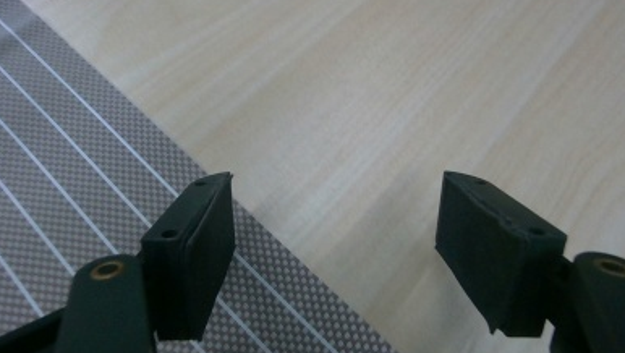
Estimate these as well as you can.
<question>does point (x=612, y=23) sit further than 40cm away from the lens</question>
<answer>no</answer>
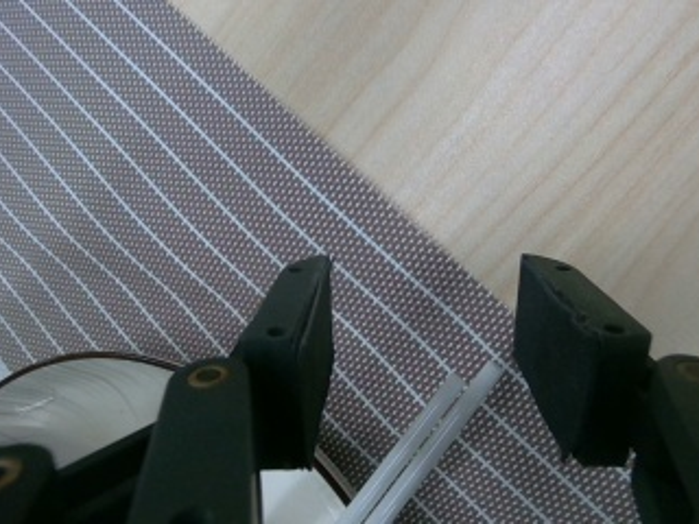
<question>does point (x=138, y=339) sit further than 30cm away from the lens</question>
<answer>no</answer>
